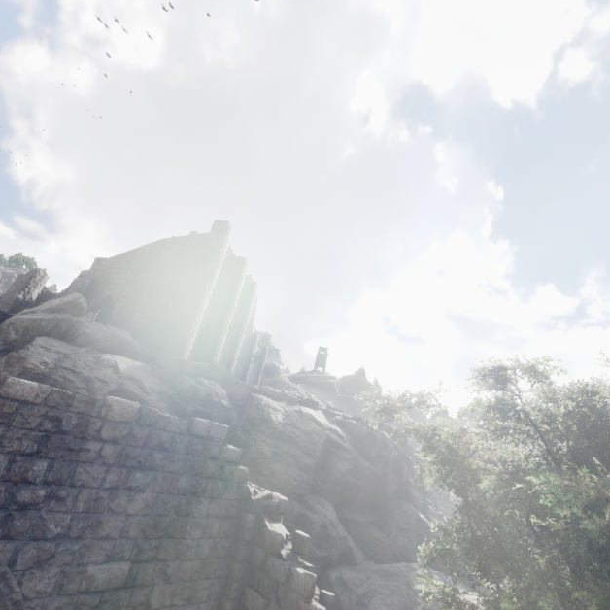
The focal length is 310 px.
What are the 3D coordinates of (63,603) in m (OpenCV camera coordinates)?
(-4.30, 5.31, 5.47)

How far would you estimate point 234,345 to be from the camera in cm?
3082

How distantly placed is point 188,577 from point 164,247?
2332 cm

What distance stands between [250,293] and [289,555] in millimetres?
27240

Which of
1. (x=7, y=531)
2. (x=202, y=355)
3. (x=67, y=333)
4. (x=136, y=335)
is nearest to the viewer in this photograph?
(x=7, y=531)

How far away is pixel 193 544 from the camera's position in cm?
730

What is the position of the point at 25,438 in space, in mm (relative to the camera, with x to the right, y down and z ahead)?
(-4997, 2392, 5516)

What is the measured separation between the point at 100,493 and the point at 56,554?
101 centimetres

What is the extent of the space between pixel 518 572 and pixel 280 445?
33.4 ft

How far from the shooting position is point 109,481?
627cm

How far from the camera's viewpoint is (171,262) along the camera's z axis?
978 inches

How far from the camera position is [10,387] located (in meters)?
5.47

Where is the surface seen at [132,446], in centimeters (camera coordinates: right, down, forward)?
(-373, 306, 668)

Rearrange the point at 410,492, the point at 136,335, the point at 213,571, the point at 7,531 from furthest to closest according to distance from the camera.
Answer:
1. the point at 136,335
2. the point at 410,492
3. the point at 213,571
4. the point at 7,531

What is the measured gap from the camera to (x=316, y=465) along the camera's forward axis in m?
16.1

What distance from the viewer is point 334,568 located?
1336cm

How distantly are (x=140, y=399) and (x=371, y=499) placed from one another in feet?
46.4

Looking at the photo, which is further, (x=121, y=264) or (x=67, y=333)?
(x=121, y=264)

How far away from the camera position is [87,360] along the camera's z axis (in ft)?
47.8

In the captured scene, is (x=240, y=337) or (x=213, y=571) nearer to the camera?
(x=213, y=571)

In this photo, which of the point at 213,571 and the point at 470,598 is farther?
the point at 470,598

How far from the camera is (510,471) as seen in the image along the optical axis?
7086 mm

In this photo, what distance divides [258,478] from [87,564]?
9.64 meters
